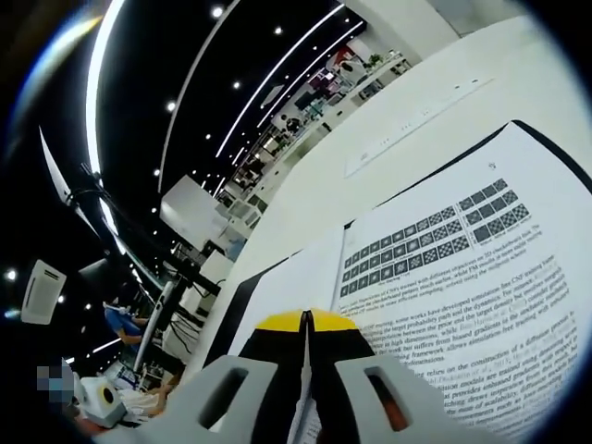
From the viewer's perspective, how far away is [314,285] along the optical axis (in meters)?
0.177

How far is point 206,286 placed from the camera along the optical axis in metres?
0.534

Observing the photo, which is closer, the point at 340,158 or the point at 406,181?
the point at 406,181

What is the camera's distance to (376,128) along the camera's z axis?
1.176 ft

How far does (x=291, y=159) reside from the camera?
104.43 inches

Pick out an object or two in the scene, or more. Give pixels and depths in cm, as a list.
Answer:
- blank sheet (286,287): 22.1 cm
- printed page (462,277): 7.0 cm

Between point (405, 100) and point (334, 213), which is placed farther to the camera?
point (405, 100)

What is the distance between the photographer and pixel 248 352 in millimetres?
64

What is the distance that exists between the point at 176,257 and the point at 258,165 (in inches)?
193.18

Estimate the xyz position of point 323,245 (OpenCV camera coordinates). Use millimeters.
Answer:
(22, 21, 215)

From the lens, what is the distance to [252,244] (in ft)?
1.860

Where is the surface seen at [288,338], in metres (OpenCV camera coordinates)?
(-0.007, 0.049, 0.076)

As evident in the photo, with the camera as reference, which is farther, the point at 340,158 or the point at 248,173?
the point at 248,173

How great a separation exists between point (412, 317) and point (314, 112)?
5857 mm

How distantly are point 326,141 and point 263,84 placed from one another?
4735 mm

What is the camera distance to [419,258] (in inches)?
4.02

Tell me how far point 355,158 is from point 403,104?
185 mm

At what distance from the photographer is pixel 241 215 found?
10.640ft
